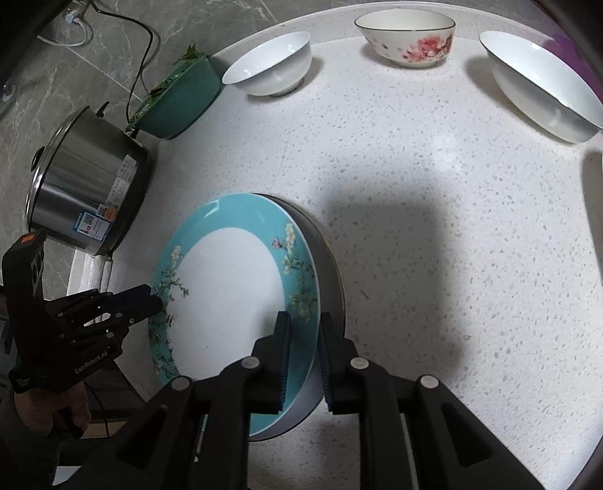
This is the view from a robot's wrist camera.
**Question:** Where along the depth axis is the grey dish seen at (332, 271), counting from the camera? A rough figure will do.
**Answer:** 13 centimetres or so.

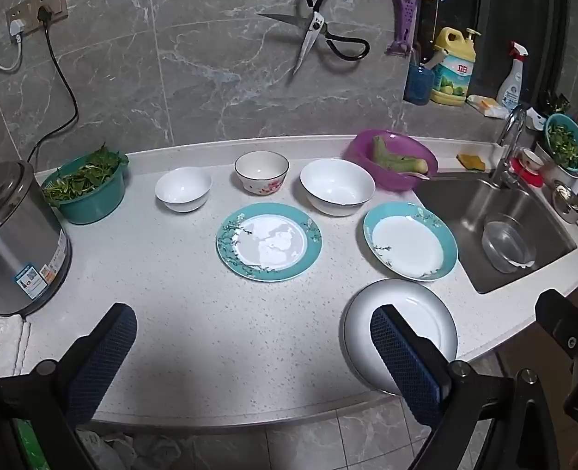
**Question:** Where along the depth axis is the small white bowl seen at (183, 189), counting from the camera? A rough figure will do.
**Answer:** 60 centimetres or so.

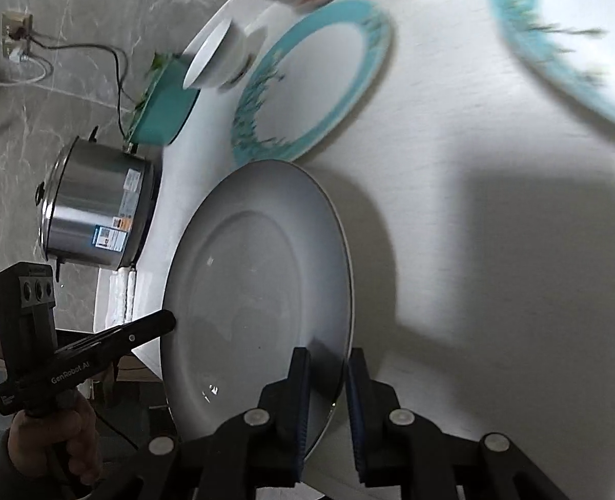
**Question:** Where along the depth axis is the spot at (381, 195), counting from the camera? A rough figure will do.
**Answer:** 16 centimetres or so.

